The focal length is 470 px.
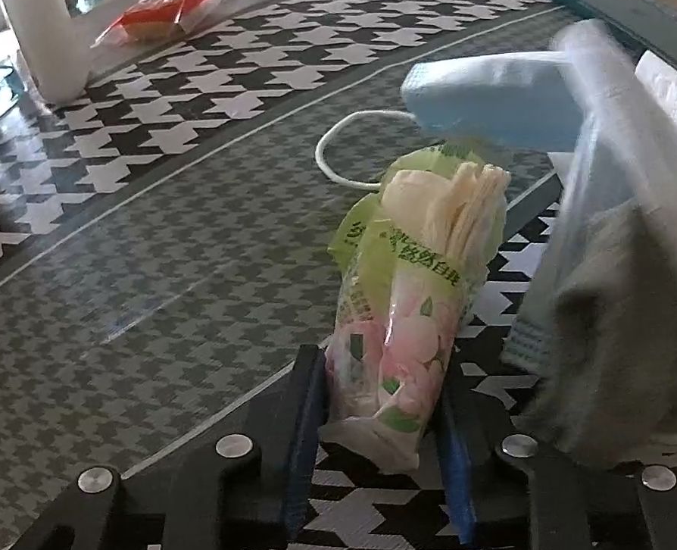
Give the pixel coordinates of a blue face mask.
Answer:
[492,107]

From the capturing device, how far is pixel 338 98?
211mm

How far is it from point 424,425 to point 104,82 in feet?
0.873

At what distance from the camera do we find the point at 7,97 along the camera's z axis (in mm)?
241

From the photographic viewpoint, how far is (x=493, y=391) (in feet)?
0.409

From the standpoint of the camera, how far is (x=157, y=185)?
0.184m

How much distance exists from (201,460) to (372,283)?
0.169 feet

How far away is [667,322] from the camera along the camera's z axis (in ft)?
0.265

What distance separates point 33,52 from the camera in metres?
0.202

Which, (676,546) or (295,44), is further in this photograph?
(295,44)

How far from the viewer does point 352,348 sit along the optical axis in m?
0.098

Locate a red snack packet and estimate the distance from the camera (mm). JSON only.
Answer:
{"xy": [166, 8], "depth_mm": 254}

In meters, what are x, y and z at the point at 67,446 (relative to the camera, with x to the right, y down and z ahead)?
(-0.085, 0.055, 0.121)

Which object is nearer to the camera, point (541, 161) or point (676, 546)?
point (676, 546)

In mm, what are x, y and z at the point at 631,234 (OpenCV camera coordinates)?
(57, -7, 78)

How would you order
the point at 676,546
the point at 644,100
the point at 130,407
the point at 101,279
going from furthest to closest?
the point at 101,279
the point at 130,407
the point at 644,100
the point at 676,546

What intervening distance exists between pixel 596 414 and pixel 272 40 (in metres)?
0.256

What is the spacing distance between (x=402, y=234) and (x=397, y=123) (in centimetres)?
10.9

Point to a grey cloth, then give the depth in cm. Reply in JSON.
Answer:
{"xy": [606, 308], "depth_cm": 7.6}

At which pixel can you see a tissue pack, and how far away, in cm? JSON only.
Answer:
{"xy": [416, 270], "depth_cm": 9.9}

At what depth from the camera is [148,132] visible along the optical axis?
0.207 meters
